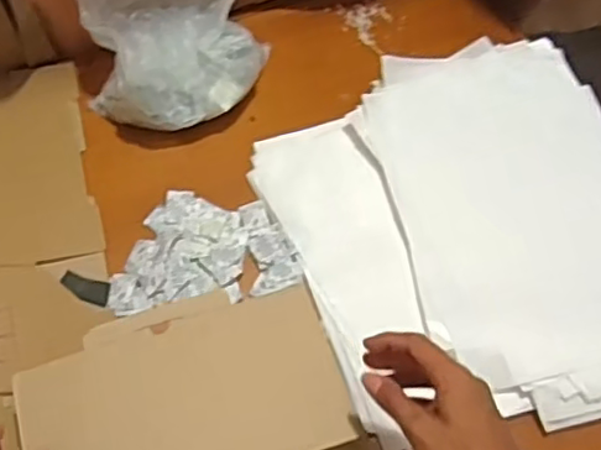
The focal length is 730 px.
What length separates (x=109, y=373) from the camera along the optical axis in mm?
652

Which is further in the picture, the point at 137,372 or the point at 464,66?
the point at 464,66

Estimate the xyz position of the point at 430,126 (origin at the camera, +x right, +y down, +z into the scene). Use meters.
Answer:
(0.144, -0.114, 0.864)

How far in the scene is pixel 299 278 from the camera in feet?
2.58

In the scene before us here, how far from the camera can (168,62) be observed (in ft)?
2.58

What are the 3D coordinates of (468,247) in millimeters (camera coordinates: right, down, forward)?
(169, 22, 797)

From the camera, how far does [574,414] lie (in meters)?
0.74

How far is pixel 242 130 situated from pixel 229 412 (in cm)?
34.1

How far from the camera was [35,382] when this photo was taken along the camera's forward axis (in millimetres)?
623

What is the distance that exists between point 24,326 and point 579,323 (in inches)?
21.73

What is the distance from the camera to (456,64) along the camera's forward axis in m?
0.91

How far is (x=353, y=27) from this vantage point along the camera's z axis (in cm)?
95.7

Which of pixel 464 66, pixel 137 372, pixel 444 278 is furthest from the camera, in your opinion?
pixel 464 66

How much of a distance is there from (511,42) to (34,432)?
0.73 metres

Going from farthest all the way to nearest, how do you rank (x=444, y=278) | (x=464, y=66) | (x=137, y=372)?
(x=464, y=66) → (x=444, y=278) → (x=137, y=372)

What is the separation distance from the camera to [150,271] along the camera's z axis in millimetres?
762

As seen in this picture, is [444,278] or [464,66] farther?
[464,66]

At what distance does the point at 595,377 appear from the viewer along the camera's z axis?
0.75 m

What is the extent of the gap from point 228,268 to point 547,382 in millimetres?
326

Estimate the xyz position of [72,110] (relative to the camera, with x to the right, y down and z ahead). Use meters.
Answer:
(-0.280, -0.141, 0.855)

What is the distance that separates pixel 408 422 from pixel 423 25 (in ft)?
2.00

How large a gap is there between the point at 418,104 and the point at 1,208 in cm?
49.2
